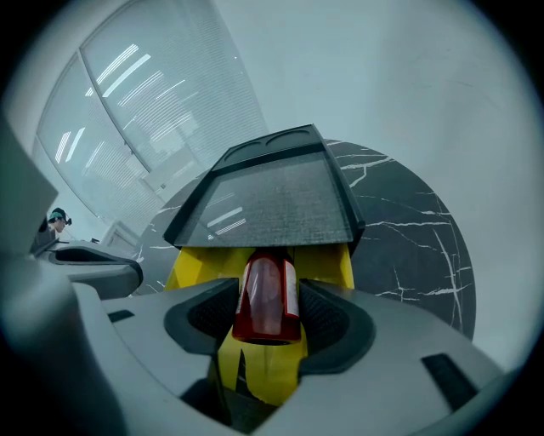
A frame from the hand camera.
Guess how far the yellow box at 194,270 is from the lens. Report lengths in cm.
16.1 centimeters
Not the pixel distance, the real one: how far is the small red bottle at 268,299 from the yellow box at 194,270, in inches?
5.6 inches
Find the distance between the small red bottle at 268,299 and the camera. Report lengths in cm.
7.5 centimeters
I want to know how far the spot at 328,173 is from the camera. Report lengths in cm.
13.5 centimeters
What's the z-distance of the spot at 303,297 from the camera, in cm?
8.0 centimeters
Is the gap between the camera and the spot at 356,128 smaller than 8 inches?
no
